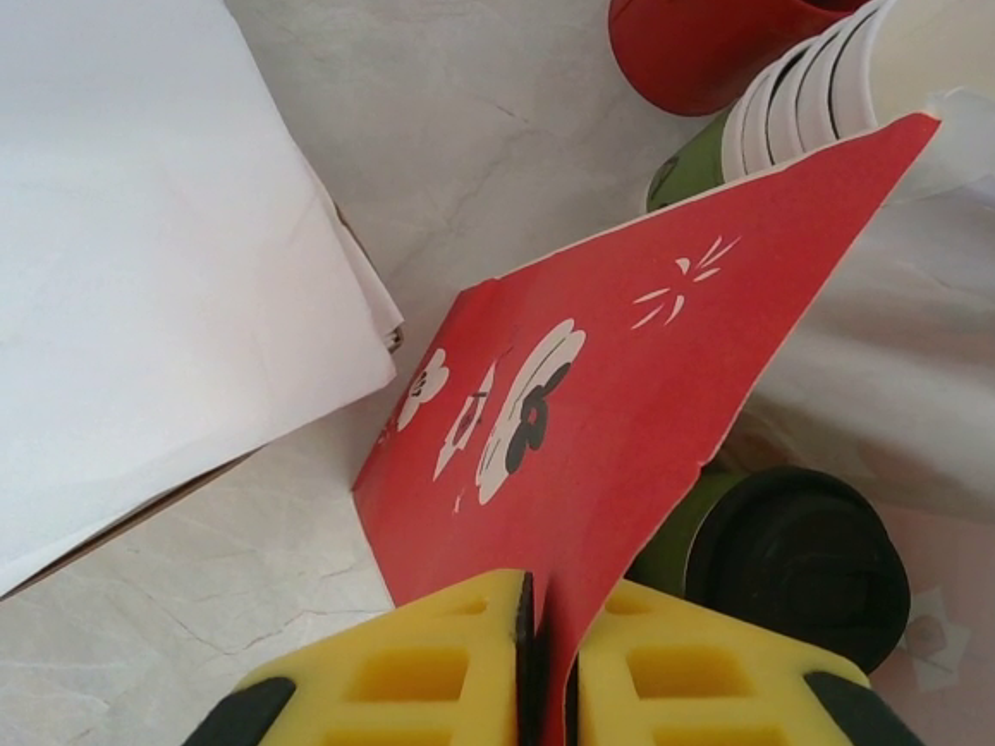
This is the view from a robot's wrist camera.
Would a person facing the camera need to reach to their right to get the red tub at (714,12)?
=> no
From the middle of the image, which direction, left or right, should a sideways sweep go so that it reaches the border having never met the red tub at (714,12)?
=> left
